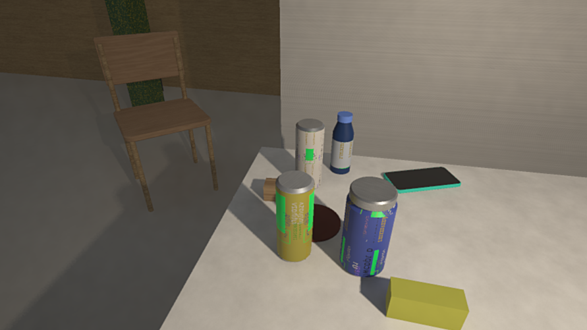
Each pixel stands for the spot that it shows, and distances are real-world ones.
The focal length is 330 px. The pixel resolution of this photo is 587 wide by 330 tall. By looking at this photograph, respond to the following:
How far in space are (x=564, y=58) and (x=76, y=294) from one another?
6.073 ft

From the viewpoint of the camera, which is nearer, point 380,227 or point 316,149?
point 380,227

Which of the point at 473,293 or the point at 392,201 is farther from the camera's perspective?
the point at 473,293

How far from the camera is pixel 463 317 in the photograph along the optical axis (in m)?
0.383

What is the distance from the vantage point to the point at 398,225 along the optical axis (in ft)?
1.841

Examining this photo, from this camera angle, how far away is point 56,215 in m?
1.770

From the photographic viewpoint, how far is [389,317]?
16.25 inches

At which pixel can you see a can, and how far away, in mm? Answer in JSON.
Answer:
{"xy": [309, 148], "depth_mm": 593}

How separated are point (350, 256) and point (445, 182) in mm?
323

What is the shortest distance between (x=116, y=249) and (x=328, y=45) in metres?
1.364

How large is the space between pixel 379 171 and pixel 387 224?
31.0 cm

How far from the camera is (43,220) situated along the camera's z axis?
68.38 inches

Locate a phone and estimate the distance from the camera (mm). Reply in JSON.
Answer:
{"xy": [421, 179], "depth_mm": 669}

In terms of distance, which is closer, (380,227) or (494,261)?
(380,227)

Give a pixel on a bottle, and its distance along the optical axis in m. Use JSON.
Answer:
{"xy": [342, 143], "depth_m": 0.660}

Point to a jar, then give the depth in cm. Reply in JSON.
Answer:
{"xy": [367, 225], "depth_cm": 41.1}

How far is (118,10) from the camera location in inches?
91.92

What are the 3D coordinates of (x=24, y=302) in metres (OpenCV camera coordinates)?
(-1.080, 0.554, 1.314)

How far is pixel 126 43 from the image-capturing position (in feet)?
5.663

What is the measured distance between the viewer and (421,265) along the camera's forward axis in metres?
0.486

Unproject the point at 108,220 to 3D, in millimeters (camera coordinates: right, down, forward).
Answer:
(-983, 298, 1737)
